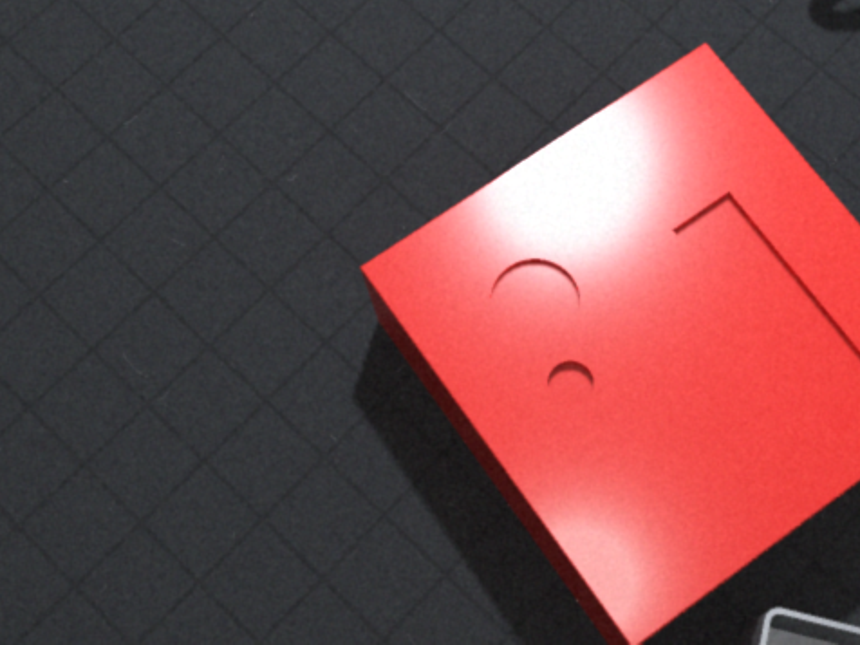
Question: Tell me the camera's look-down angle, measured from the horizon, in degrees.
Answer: 72 deg.

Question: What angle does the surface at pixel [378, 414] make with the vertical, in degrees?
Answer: 90 deg.

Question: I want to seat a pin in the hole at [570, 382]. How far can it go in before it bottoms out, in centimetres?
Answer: 0.5 centimetres.

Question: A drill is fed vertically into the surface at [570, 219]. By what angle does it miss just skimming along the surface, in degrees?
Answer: 90 deg.

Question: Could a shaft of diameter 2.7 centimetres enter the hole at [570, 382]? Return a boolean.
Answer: False

